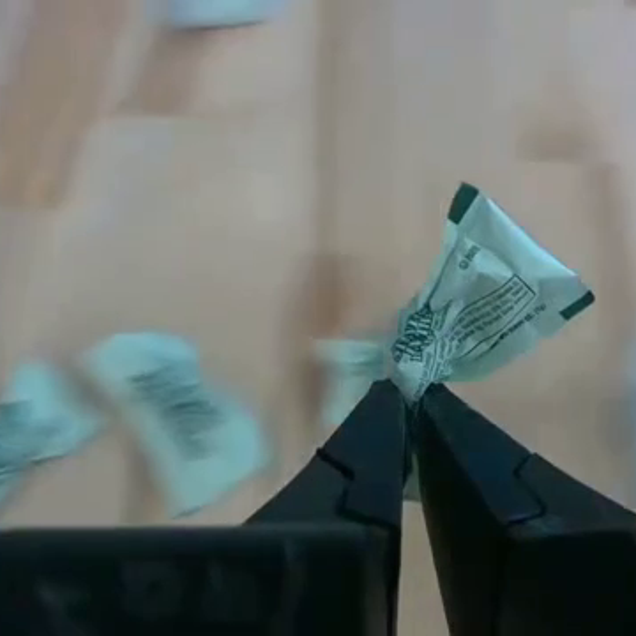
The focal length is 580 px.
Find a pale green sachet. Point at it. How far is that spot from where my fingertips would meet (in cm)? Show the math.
Where the fingertips would meet: at (419, 411), depth ≈ 10.9 cm
Pale green sachet: at (198, 431), depth ≈ 17.9 cm
Ahead = object depth - fingertip depth = 17.9 - 10.9 = 7.0 cm
Right of the fingertips ≈ -6.2 cm
Down from the fingertips ≈ 1.8 cm
Distance = sqrt(ahead^2 + right^2 + down^2) = sqrt(7.0^2 + (-6.2)^2 + 1.8^2) = 9.5 cm
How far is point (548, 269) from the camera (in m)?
0.104
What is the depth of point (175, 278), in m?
0.209
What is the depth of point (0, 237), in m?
0.214
